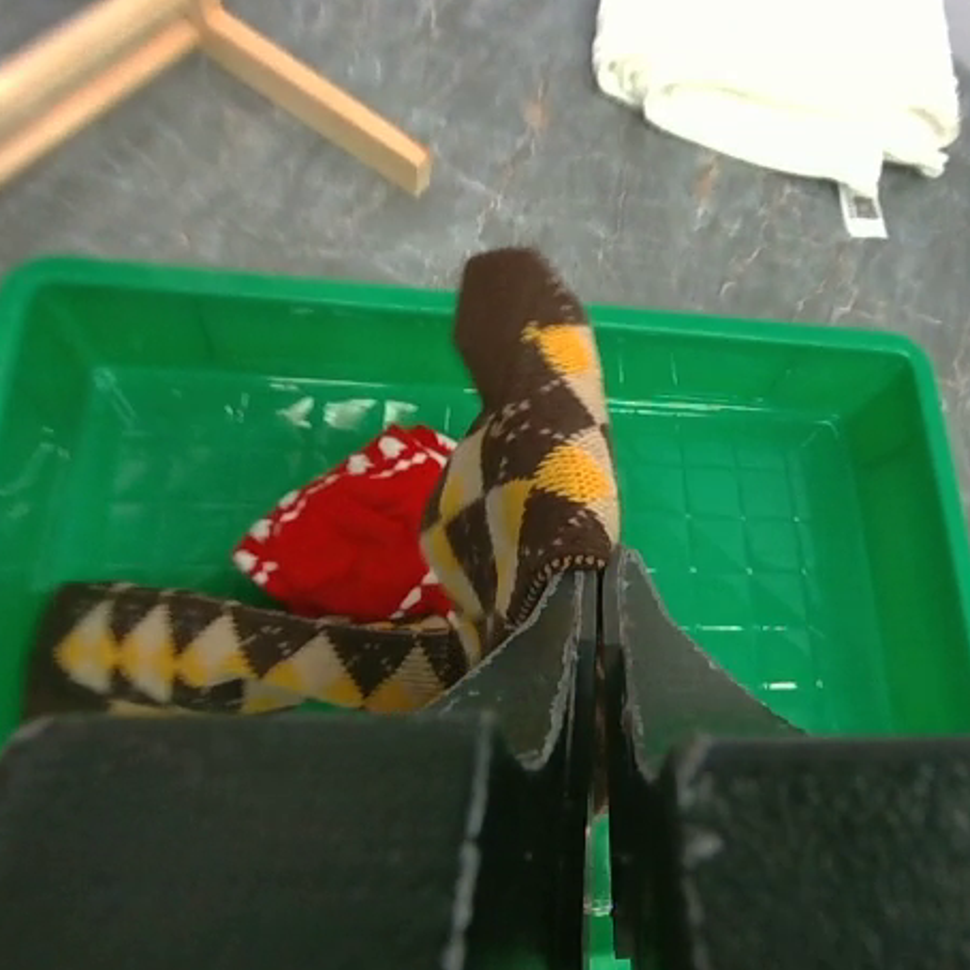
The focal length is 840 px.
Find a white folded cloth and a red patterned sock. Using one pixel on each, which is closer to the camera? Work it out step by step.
White folded cloth: at (774, 48), depth ≈ 46.4 cm
Red patterned sock: at (357, 528), depth ≈ 29.3 cm
Depths: 29.3 < 46.4
Answer: red patterned sock
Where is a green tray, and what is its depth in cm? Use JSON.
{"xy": [857, 505], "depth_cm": 40.8}
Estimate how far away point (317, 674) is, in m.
0.244
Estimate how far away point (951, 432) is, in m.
0.447
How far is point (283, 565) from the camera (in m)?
0.290
